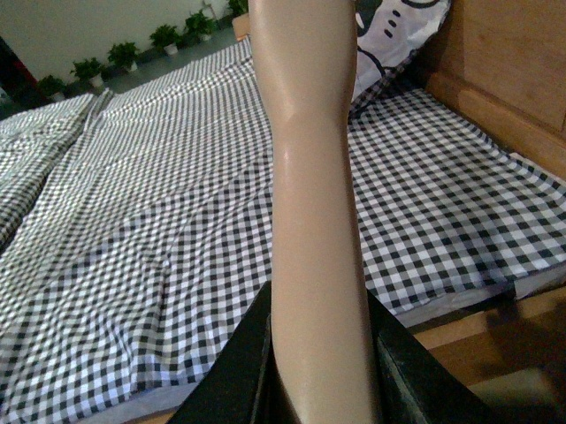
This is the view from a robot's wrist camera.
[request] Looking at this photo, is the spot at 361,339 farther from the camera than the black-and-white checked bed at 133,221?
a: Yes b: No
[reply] b: No
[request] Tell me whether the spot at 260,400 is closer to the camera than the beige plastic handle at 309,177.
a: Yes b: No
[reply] a: Yes
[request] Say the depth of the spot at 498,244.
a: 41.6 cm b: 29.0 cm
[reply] a: 41.6 cm
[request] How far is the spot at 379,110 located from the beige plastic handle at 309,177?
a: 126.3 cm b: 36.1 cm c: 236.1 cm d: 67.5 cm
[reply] d: 67.5 cm
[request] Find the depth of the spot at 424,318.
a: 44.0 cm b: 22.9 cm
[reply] a: 44.0 cm
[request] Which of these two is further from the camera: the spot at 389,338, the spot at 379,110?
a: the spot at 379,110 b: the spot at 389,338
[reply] a: the spot at 379,110
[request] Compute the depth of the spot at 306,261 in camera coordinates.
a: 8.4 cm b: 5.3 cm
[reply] a: 8.4 cm
